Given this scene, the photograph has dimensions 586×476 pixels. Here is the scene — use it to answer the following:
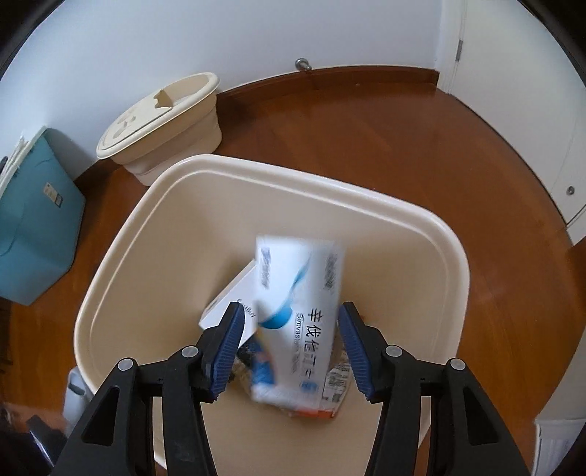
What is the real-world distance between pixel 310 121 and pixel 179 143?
0.391 m

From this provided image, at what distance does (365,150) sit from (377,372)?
1.968ft

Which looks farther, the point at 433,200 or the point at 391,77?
the point at 391,77

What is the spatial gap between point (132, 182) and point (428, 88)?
1.270m

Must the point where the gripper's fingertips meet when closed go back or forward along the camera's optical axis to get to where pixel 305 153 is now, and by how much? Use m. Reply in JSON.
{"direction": "forward", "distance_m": 0.440}

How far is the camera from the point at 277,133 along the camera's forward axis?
61.8 centimetres

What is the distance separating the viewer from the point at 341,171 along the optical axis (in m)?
0.529

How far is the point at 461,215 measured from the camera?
0.450 meters

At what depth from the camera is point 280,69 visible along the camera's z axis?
623 millimetres

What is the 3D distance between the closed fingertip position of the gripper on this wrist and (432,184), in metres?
0.537

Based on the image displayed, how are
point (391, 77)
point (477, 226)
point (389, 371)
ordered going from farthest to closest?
point (391, 77) → point (477, 226) → point (389, 371)

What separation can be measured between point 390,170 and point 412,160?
3.49 inches

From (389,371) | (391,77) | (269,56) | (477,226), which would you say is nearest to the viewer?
(389,371)

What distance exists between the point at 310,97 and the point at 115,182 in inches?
31.12

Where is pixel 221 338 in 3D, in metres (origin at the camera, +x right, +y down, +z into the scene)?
(-0.028, 0.034, 0.079)

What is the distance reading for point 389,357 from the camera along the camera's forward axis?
0.068 meters

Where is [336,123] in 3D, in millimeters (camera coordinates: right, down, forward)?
(125, -377, 619)

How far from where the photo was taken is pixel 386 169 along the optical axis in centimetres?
52.2

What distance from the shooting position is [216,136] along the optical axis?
0.596 meters

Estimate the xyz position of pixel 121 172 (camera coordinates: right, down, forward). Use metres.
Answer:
(-0.672, -0.291, 0.666)

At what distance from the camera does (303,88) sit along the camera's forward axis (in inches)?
27.59

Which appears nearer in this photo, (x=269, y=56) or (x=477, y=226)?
(x=477, y=226)

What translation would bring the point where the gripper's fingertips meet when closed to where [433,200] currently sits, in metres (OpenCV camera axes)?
(0.329, -0.149, 0.342)

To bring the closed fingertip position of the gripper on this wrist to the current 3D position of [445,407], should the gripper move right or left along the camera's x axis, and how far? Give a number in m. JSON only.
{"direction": "right", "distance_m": 0.046}

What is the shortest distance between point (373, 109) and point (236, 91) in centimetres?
47.0

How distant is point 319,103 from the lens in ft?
2.220
